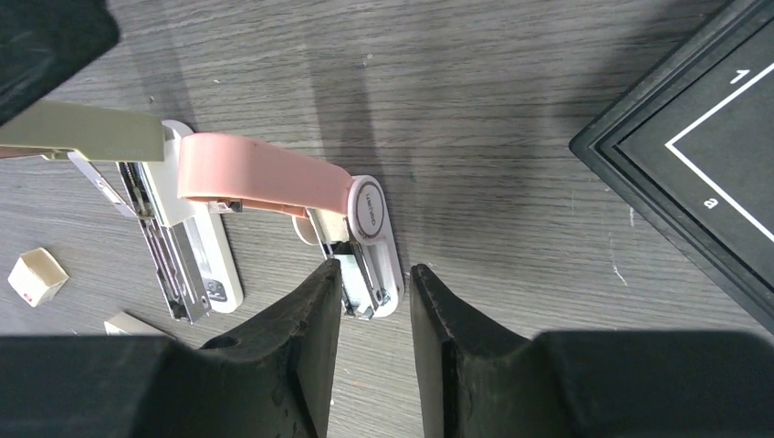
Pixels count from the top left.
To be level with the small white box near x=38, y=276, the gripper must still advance 0.08 m.
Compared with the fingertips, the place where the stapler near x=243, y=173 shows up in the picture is higher.
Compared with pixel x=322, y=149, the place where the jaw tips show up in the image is lower.
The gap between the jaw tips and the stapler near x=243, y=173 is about 0.07 m.
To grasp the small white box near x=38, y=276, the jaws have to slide left.
